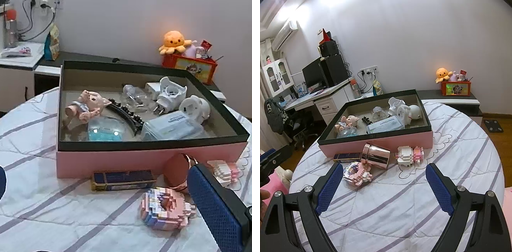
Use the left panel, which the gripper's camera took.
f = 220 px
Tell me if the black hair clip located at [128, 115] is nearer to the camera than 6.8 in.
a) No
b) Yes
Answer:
a
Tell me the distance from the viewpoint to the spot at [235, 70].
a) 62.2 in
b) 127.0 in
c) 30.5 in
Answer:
a
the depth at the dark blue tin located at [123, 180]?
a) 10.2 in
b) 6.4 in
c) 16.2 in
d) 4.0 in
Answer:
a
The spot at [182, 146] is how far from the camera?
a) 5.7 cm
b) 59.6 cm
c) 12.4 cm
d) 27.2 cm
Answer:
d
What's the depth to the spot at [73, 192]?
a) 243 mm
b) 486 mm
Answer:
a
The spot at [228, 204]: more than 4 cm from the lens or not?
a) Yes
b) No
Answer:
a
